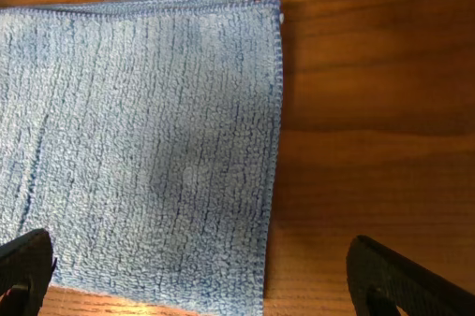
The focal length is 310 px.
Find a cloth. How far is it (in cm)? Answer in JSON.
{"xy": [91, 109], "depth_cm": 16.9}
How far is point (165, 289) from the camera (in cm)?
14.5
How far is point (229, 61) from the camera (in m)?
0.15
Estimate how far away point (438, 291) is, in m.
0.06
